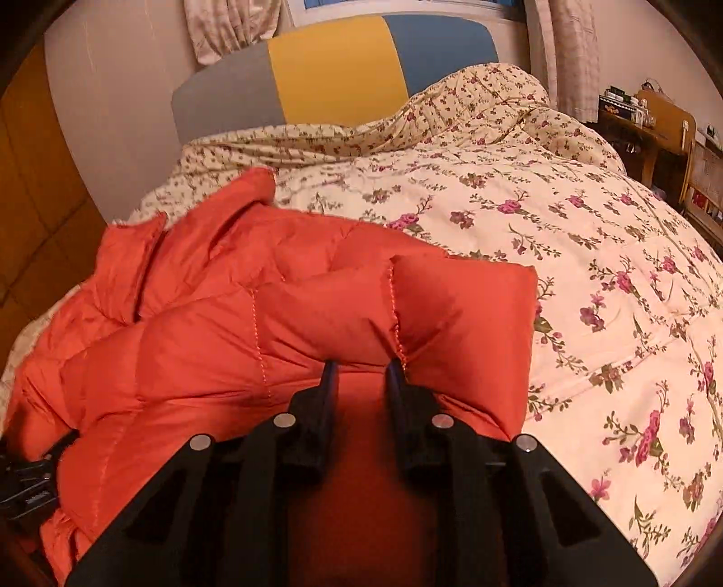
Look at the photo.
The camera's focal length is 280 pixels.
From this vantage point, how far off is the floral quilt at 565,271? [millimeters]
150 mm
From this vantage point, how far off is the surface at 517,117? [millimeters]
606 mm
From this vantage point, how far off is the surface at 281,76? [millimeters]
602 mm
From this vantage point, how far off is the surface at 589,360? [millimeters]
108 mm
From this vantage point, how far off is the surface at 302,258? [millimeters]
150 mm
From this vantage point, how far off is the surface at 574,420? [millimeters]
91 mm
